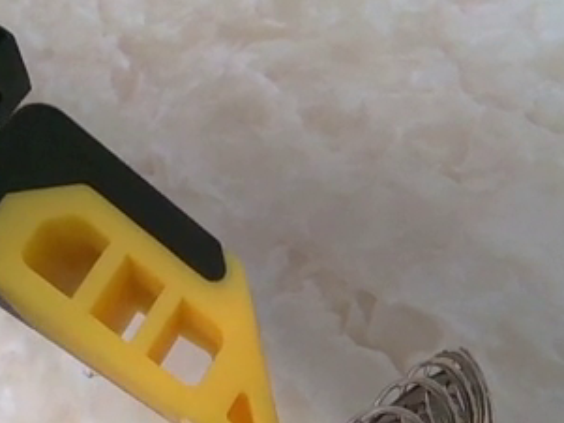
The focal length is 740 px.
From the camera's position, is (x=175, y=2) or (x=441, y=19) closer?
(x=441, y=19)

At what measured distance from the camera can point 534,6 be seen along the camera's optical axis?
1.225ft

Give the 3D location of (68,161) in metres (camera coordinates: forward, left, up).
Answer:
(0.110, 0.032, 0.007)

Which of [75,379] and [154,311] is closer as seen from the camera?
[154,311]

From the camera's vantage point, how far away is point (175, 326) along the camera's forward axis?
11.8cm

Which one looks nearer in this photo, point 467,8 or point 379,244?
point 379,244

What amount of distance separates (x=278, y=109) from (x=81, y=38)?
144 millimetres

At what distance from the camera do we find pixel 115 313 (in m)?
0.12

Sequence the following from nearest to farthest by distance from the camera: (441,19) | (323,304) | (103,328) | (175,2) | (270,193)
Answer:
(103,328)
(323,304)
(270,193)
(441,19)
(175,2)

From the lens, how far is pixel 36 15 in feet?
1.50

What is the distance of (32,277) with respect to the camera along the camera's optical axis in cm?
10.5

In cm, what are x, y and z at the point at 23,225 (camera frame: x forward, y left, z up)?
(10.6, 3.8, -0.2)

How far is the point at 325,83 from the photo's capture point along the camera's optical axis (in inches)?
14.72

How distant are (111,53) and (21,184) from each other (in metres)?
0.33

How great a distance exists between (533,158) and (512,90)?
4.0cm

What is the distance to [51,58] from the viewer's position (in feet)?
1.42

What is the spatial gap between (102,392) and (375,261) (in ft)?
0.42

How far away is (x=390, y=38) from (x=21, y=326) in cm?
22.8

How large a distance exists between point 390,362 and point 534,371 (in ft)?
0.17

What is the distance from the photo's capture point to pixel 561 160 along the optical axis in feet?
1.05

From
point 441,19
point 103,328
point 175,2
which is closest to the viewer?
point 103,328

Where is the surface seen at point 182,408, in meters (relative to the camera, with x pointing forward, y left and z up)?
(0.110, 0.015, -0.030)

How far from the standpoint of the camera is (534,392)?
0.27 m
